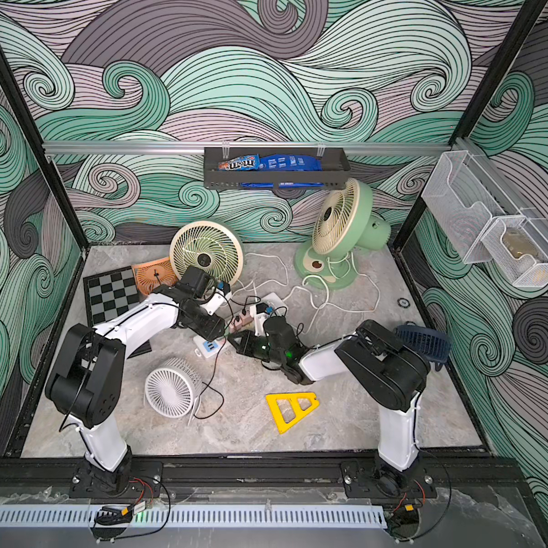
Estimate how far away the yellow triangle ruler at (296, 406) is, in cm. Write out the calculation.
Endpoints: (272, 414), (320, 398)
True size ≈ 13.2 cm
Apparent size = √((320 − 272)² + (414 − 398)²) = 51 px
Focal length ≈ 330 px
Depth = focal length × true size / apparent size = 330 × 13.2 / 51 = 85.4 cm
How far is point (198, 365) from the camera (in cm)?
93.3
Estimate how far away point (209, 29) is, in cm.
77.4
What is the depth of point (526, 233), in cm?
70.9
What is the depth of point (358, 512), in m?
0.71
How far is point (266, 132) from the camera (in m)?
0.95
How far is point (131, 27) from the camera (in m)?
0.77
